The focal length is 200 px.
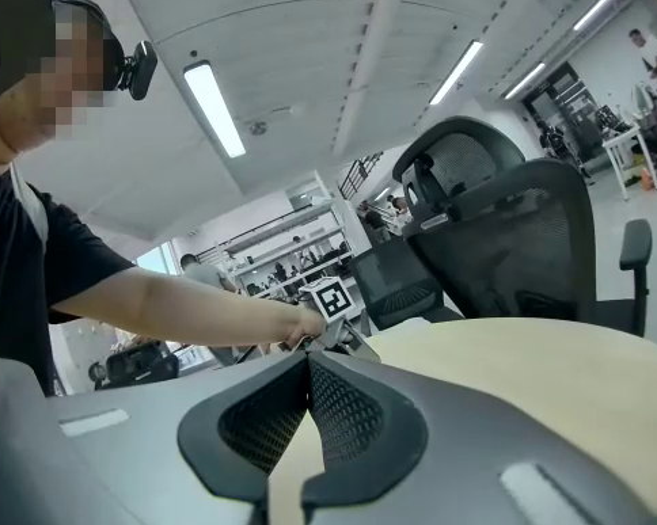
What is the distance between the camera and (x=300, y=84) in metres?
1.77

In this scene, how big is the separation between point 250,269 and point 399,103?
3.64 meters

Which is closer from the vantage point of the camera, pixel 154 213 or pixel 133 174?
pixel 133 174

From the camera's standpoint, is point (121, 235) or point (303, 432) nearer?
point (303, 432)

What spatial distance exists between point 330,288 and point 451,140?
36.8cm

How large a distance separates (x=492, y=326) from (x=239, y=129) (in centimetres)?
275.1

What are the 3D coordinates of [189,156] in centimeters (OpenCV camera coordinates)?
(-168.2, -128.8, 197.0)

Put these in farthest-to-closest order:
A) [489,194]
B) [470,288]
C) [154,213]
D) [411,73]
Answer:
1. [154,213]
2. [411,73]
3. [470,288]
4. [489,194]

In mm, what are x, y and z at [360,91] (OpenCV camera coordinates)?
(436, -2074, 2030)

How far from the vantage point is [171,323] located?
0.812 feet

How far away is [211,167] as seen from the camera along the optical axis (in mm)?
2387

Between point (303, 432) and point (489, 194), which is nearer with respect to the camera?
point (489, 194)

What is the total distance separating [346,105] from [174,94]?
2.18 metres

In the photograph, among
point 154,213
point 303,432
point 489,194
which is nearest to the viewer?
point 489,194

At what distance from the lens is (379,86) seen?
7.354 feet

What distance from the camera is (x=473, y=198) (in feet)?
1.05

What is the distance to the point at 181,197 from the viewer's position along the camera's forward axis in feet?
8.52

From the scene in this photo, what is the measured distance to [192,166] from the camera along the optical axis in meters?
2.15

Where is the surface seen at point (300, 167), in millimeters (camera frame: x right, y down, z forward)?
(-486, -1726, 3452)

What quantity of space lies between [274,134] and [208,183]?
50.21 inches

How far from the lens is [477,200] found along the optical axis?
12.42 inches

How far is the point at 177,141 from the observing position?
1.65 m

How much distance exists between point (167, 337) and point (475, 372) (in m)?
0.50
